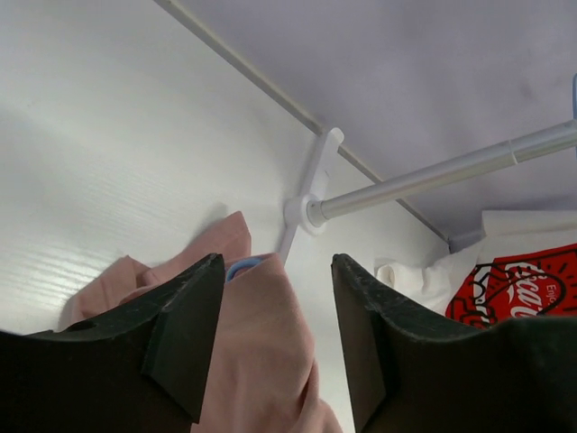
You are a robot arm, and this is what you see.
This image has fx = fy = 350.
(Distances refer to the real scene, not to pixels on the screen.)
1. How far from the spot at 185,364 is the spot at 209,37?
18.3 in.
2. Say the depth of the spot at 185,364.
3.7 in.
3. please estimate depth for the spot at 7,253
9.2 in.
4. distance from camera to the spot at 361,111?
22.4 in.
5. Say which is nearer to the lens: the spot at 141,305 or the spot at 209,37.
The spot at 141,305.
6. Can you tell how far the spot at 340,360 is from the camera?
17.9 in.
